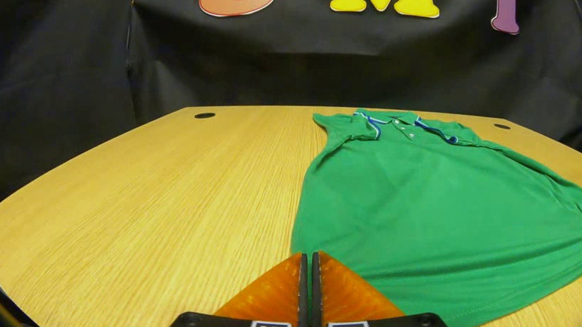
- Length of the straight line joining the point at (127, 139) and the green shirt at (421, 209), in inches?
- The real-world distance between the point at (127, 139) and the green shirt at (421, 209) is approximately 20 in.
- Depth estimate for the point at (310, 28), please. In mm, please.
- The range from the camera to the point at (310, 28) is 559 mm.
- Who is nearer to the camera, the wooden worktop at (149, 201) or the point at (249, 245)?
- The wooden worktop at (149, 201) and the point at (249, 245) differ in depth, and the closer of them is the point at (249, 245).
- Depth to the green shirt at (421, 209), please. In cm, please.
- The camera is separated from the green shirt at (421, 209) by 19 cm.
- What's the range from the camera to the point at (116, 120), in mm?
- Relative to the camera, the point at (116, 120) sits at a depth of 602 mm.
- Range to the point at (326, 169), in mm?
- From the lens, the point at (326, 169) is about 269 mm away.
